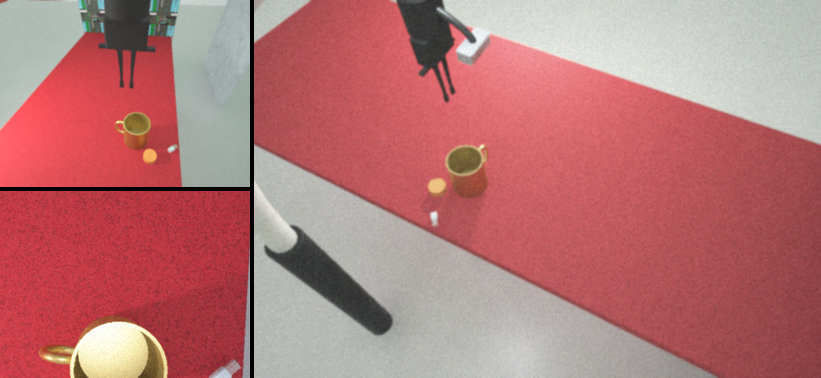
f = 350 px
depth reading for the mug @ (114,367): 41.8 centimeters
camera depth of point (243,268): 44.0 centimeters
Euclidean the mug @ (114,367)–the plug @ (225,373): 12.9 centimeters
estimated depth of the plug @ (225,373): 41.9 centimeters
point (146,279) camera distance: 42.9 centimeters
